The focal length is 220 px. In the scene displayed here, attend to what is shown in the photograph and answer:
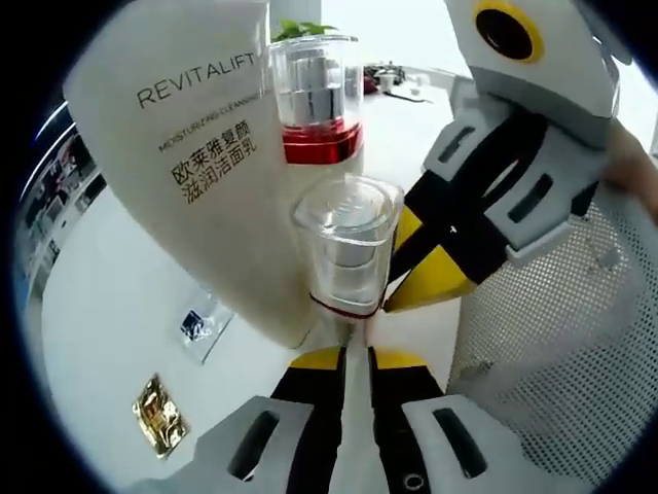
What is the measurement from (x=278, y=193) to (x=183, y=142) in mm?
37

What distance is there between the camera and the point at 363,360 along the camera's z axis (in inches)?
5.50

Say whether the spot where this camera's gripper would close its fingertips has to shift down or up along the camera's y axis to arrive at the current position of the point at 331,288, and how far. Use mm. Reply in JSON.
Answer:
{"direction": "up", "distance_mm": 39}

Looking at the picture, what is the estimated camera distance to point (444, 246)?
8.7cm

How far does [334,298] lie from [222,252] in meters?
0.040

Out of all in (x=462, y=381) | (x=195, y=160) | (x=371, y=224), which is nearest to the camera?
(x=195, y=160)

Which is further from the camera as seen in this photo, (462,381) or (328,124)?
(462,381)

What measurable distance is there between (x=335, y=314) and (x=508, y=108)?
0.125 metres

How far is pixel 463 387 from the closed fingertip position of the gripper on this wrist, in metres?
0.104

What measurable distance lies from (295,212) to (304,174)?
1.8 cm

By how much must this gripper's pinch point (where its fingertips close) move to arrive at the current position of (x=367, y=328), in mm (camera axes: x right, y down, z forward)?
(15, 5, 30)

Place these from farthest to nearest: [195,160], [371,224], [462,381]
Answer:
[462,381] > [371,224] > [195,160]

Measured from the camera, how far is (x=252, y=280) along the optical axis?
2.59 inches

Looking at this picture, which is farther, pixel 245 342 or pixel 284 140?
pixel 245 342

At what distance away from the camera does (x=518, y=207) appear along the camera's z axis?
0.065 metres

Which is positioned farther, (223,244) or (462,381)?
(462,381)

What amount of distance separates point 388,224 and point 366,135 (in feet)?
1.265

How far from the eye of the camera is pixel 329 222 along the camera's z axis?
6.2 cm

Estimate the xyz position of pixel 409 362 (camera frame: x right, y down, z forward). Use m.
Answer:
(0.026, 0.047, 0.084)

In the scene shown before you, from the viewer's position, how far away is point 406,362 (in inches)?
3.32

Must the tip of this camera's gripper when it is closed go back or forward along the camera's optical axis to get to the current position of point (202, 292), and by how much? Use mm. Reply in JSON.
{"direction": "forward", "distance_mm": 43}

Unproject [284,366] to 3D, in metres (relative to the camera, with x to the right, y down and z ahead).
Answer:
(-0.047, 0.080, 0.136)

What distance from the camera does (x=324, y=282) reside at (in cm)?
7.1

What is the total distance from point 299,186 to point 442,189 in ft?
0.215

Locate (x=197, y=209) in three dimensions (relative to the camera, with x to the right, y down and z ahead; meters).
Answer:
(-0.034, -0.010, 0.039)

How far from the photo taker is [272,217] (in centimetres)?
6.4

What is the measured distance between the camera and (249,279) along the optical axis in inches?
2.53
